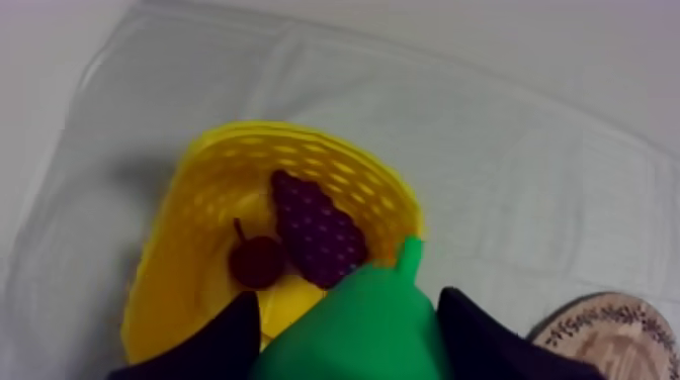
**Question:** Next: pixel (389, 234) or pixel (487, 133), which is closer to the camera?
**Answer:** Pixel (389, 234).

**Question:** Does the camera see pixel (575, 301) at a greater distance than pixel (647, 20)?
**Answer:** yes

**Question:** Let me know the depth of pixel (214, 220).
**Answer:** About 0.351m from the camera.

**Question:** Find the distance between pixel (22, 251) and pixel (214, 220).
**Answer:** Just about 0.282m.

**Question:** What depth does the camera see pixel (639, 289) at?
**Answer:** Maybe 0.395m.

